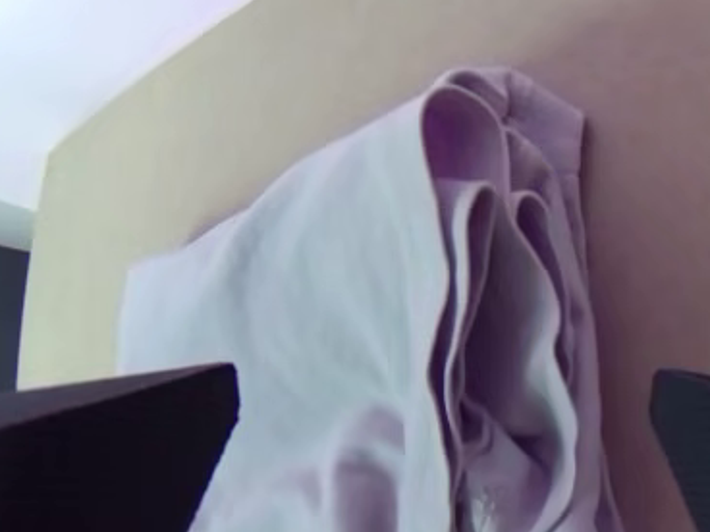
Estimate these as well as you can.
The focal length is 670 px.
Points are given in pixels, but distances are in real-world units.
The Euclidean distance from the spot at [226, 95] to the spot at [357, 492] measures 29.2 centimeters.
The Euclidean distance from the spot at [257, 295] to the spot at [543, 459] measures 11.0 centimeters.
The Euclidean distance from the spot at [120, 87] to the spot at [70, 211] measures 14.3 centimeters.
